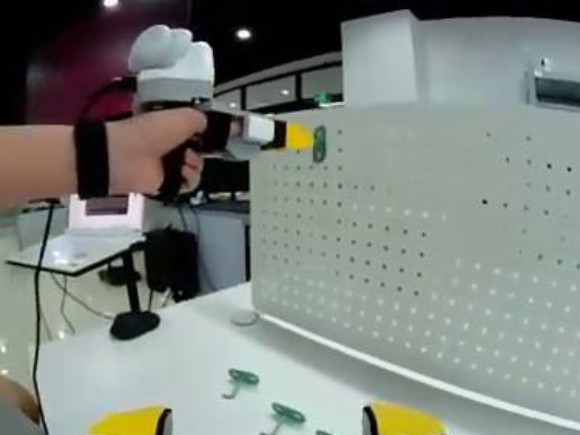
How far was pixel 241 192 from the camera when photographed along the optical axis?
3.08 m

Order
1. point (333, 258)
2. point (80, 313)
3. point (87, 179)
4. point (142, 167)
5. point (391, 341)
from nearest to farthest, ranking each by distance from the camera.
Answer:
point (87, 179), point (142, 167), point (391, 341), point (333, 258), point (80, 313)

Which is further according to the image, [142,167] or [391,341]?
[391,341]

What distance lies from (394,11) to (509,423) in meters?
3.06

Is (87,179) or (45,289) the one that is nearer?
(87,179)

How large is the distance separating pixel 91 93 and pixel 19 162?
644 millimetres

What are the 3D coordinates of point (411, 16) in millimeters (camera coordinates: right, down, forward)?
(1082, -1807, 2348)

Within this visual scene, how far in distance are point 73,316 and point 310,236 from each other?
2.42 metres

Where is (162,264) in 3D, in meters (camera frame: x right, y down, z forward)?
(-1.068, 0.381, 2.577)

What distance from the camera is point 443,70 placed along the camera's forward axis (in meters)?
2.42

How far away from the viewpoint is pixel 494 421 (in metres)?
0.28

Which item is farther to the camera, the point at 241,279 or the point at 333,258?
the point at 241,279

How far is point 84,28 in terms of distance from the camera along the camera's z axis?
651mm

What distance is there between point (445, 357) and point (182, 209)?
105.74 inches

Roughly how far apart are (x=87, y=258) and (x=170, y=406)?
0.44 m

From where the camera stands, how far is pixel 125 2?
2.048ft

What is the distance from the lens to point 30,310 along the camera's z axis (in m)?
2.06

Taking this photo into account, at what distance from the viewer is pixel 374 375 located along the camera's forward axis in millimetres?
412

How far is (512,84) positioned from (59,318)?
4.07 metres

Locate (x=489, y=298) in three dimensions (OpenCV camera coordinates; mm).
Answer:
(242, 89, 331)

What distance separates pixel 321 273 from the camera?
50.1 cm

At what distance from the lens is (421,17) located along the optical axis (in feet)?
8.02

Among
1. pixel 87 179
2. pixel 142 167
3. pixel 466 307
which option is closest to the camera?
pixel 87 179
